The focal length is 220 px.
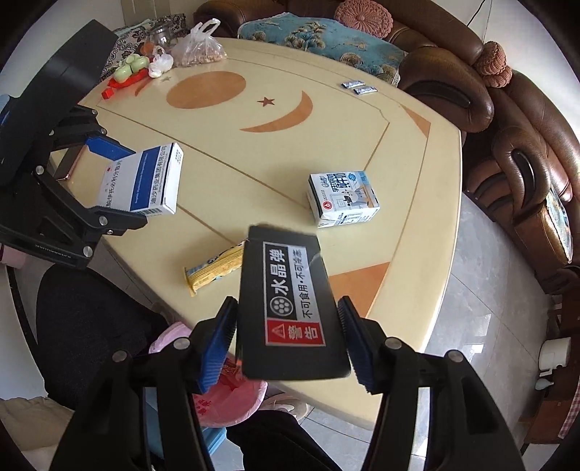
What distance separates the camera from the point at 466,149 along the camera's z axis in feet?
2.964

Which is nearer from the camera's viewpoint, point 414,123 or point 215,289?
point 215,289

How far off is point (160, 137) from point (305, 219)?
33.0 centimetres

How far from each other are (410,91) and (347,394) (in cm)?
115.6

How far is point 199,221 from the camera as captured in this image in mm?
296

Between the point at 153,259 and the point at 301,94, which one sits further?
the point at 301,94

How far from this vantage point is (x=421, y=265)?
300 millimetres

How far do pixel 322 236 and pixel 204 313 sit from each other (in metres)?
0.185

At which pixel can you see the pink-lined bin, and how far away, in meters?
(228,384), 0.568 meters

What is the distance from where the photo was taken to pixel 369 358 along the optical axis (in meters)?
0.068

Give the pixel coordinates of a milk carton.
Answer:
(343, 199)

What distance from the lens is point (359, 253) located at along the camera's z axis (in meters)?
0.298

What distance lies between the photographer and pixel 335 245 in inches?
11.77

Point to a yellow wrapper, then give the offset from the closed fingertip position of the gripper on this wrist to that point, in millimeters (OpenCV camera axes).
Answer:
[214,268], offset (-86, -9, 120)

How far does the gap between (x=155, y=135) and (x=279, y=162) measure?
0.268 meters

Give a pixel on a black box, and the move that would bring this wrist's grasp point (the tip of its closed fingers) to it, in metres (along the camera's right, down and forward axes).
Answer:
(286, 304), offset (-0.001, -0.008, -0.026)

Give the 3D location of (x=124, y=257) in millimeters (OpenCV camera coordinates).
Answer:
(-242, 19, 267)

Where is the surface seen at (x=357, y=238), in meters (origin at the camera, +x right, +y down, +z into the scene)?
(0.100, -0.009, 0.305)

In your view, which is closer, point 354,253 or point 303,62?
point 354,253

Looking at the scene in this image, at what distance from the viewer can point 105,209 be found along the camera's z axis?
11.6cm

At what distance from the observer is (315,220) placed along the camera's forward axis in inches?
11.83
